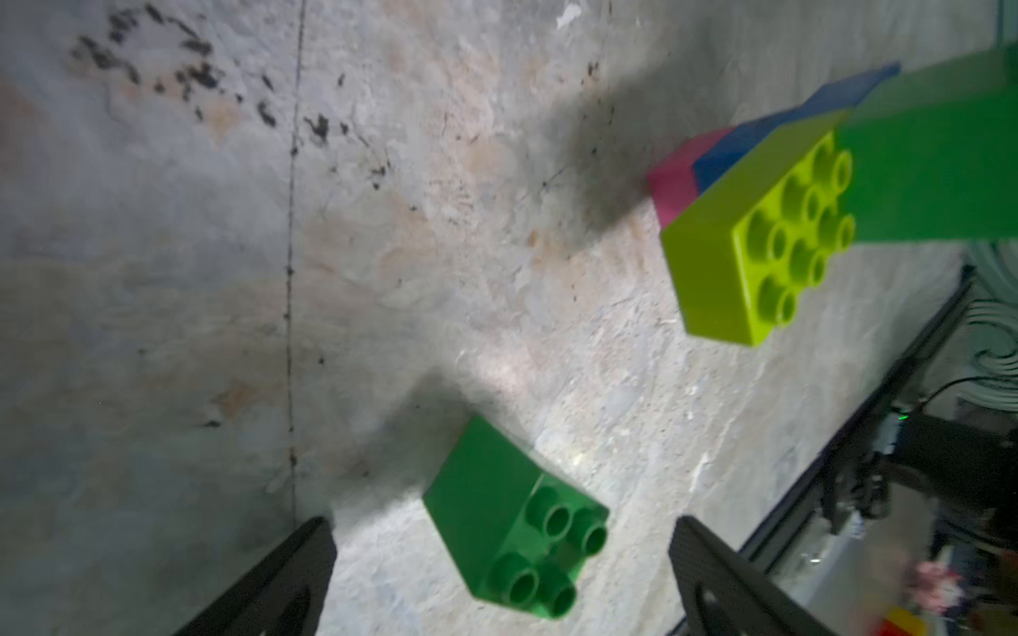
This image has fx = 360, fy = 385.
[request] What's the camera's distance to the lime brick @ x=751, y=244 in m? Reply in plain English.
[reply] Relative to the camera, the lime brick @ x=751, y=244 sits at a depth of 0.079 m.
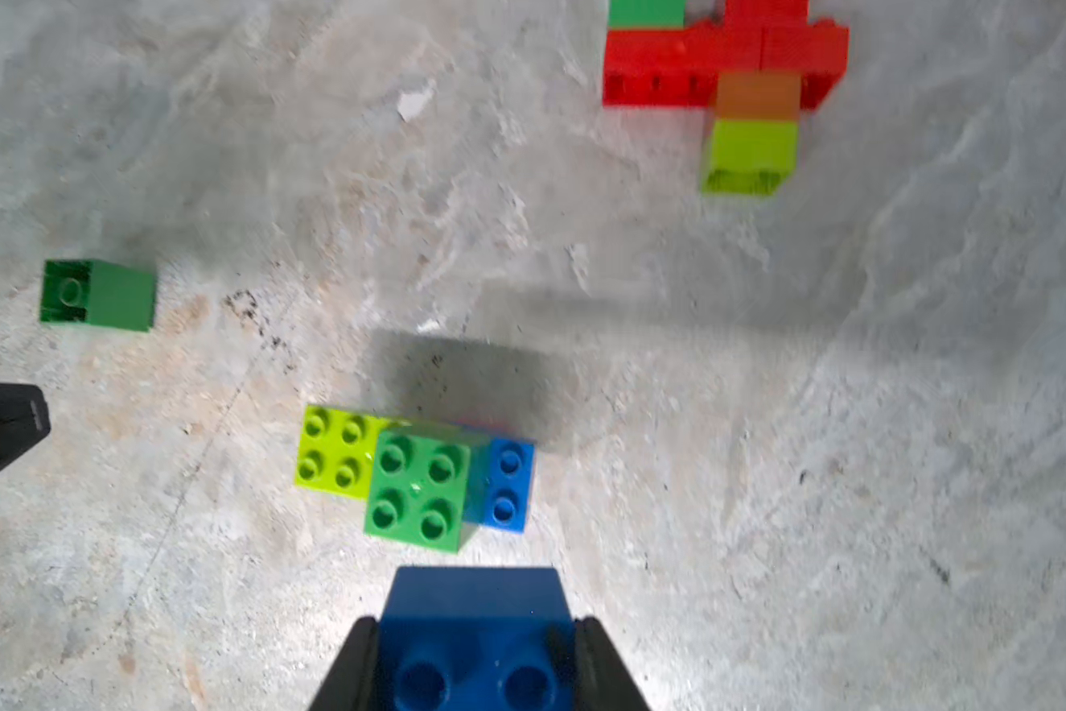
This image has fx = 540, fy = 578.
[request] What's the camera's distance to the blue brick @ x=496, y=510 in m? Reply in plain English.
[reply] Relative to the camera, the blue brick @ x=496, y=510 sits at a depth of 0.210 m.
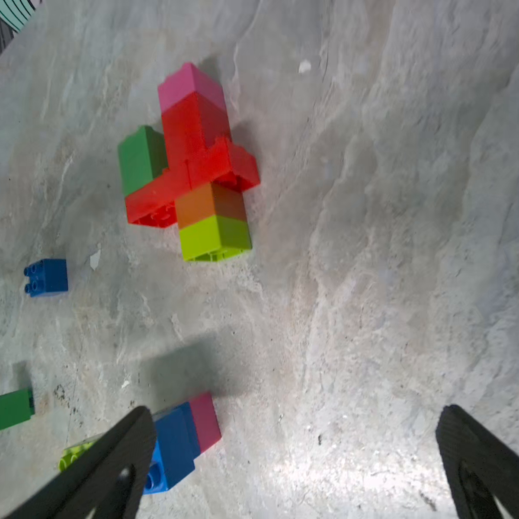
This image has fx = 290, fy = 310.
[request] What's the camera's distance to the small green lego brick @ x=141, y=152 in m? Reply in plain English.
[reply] Relative to the camera, the small green lego brick @ x=141, y=152 sits at a depth of 0.214 m.
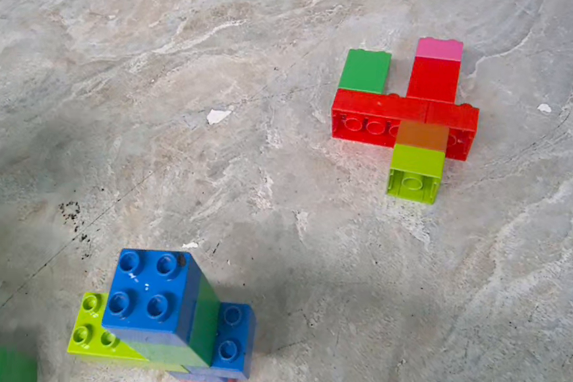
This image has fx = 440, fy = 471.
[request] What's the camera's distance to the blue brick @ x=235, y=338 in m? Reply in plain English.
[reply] Relative to the camera, the blue brick @ x=235, y=338 sits at a depth of 0.226 m.
